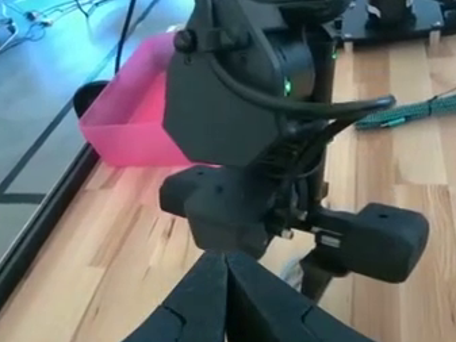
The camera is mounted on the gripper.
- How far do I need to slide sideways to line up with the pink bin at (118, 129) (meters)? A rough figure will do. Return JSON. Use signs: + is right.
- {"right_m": -0.09}
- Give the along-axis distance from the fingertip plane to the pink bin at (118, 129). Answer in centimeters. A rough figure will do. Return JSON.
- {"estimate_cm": 41}
